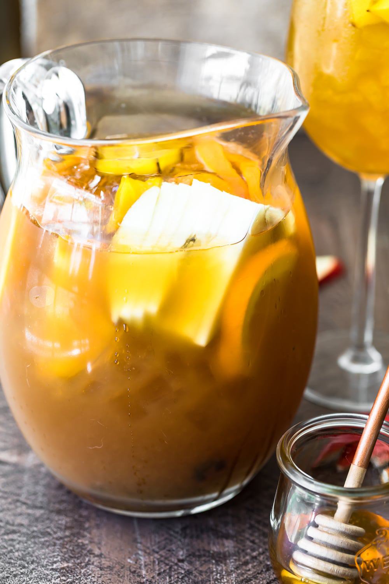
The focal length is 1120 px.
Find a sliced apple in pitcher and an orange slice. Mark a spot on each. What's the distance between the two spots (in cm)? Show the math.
Sliced apple in pitcher: pixel (187, 260), depth ≈ 48.9 cm
Orange slice: pixel (69, 313), depth ≈ 49.7 cm
Offset across the image ≈ 5.7 cm
Depth offset = 49.7 - 48.9 = 0.8 cm
Total distance = √(offset across the image² + depth offset²) = √(5.7² + 0.8²) = 5.8 cm
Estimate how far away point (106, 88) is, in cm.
61.2
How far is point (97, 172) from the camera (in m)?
0.507
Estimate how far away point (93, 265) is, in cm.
49.1
